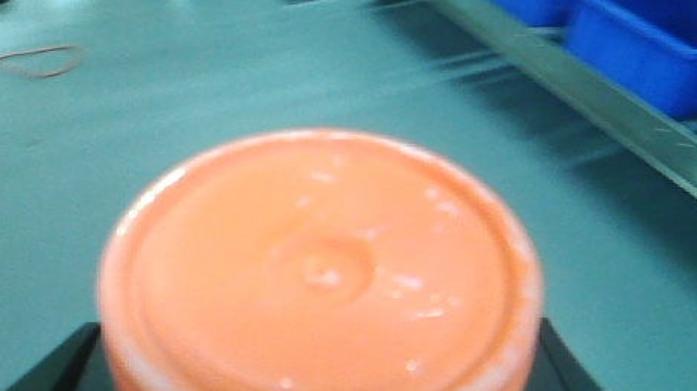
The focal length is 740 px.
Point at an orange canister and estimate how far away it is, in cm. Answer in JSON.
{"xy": [318, 295], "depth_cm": 9.0}
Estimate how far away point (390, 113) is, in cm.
206.6
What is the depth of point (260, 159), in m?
0.106
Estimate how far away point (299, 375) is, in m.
0.083
